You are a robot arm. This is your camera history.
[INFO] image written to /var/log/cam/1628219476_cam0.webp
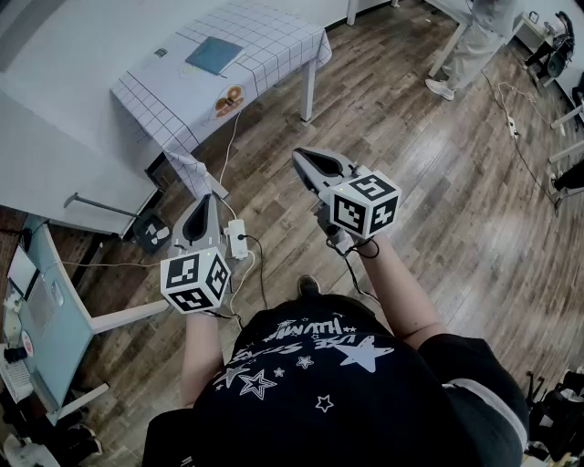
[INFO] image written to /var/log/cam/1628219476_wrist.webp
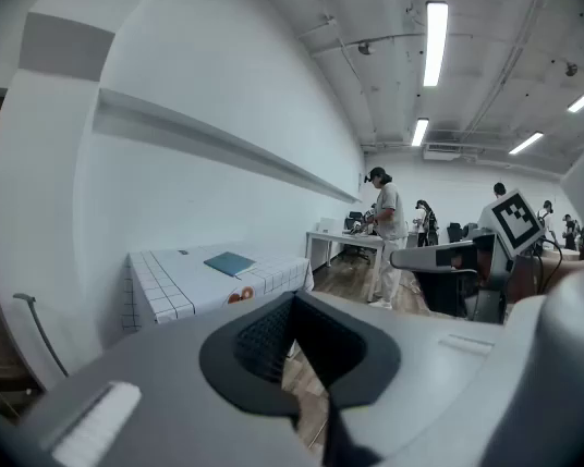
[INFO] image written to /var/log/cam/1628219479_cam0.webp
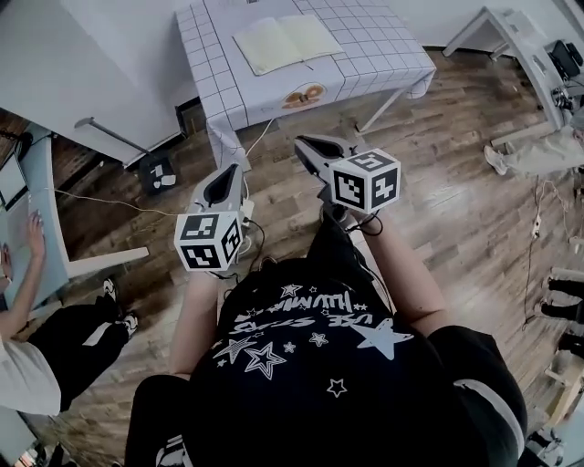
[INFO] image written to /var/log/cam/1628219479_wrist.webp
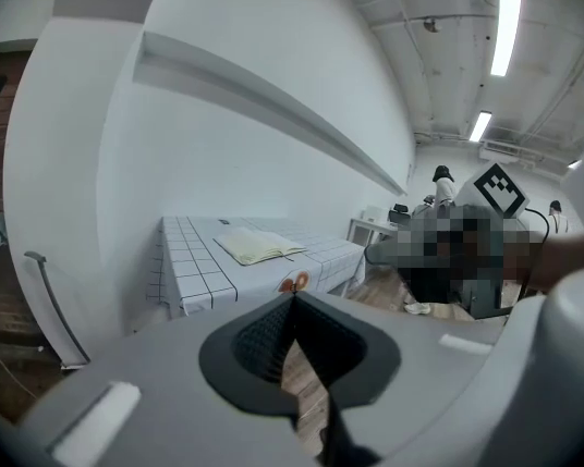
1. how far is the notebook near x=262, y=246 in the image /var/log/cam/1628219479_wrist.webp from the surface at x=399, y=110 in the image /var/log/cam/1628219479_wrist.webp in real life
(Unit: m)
3.13 m
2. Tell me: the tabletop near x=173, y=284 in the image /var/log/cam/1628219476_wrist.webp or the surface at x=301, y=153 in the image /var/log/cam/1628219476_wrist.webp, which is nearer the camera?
the tabletop near x=173, y=284 in the image /var/log/cam/1628219476_wrist.webp
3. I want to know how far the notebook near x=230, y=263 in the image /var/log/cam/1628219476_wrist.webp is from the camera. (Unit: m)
0.74 m
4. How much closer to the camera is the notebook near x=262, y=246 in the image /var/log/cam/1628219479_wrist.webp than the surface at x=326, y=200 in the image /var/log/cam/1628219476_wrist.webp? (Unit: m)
2.09 m
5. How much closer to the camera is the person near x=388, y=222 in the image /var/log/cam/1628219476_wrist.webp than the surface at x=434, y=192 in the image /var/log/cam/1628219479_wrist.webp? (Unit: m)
1.88 m
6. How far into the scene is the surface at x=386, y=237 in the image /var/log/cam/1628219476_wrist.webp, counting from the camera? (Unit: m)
1.63 m
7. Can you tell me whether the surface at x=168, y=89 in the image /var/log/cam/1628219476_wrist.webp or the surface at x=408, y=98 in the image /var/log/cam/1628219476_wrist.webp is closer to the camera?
the surface at x=168, y=89 in the image /var/log/cam/1628219476_wrist.webp
